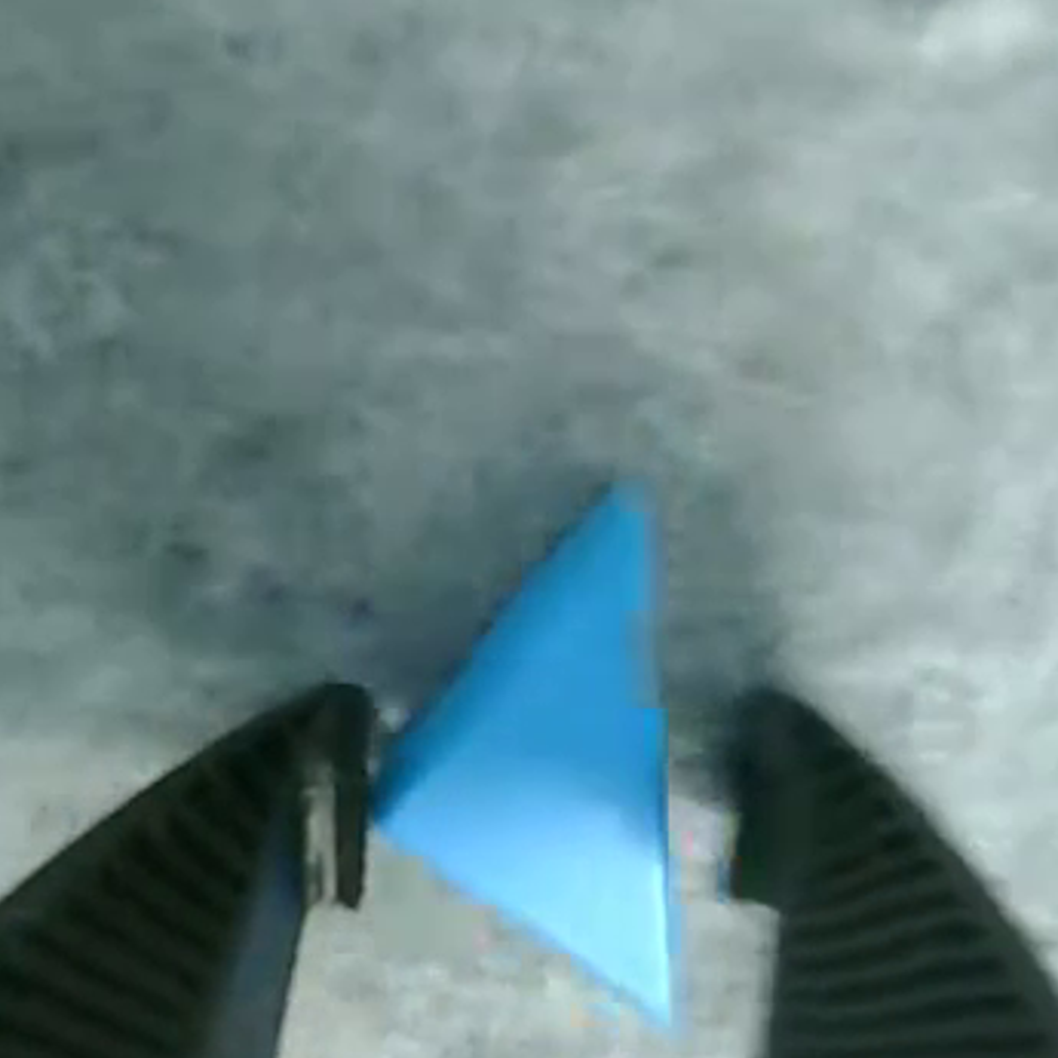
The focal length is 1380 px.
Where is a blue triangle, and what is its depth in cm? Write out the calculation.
Position in the image: (562, 694)
Opposite edges: (378, 771), (666, 752)
Size in pixels = √((666 - 378)² + (771 - 752)²) = 289 px
Physical size ≈ 2.3 cm
Depth = focal length · physical size / size in pixels = 1380 · 2.3 / 289 = 11.0 cm
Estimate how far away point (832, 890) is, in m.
0.095
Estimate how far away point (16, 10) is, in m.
0.102
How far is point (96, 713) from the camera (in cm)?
11.5
